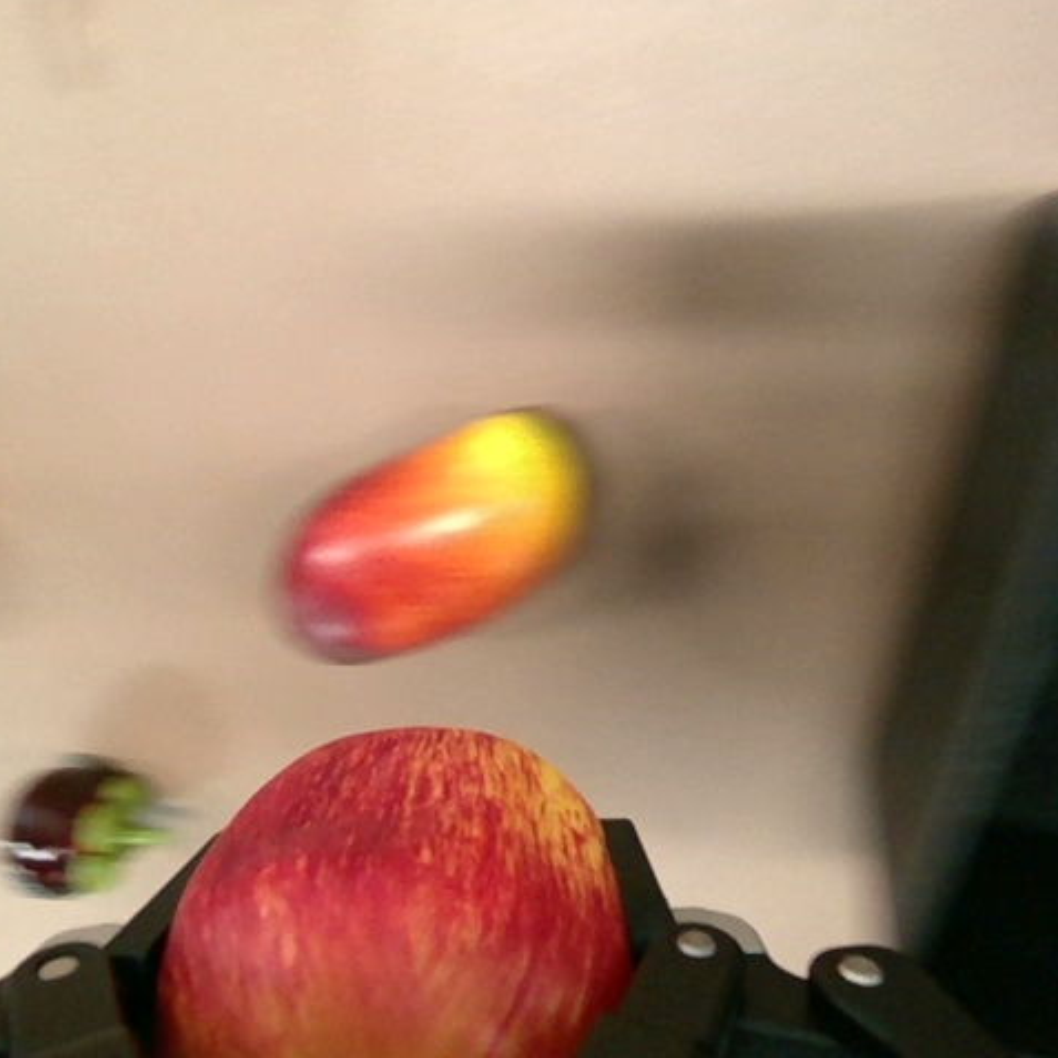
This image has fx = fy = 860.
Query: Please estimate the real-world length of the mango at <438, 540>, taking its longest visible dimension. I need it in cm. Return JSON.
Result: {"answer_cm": 11.7}
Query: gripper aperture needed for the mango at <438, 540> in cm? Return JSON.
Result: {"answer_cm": 6.2}
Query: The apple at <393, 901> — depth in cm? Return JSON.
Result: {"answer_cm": 10.0}
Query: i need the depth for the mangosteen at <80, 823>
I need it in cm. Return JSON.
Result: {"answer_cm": 39.9}
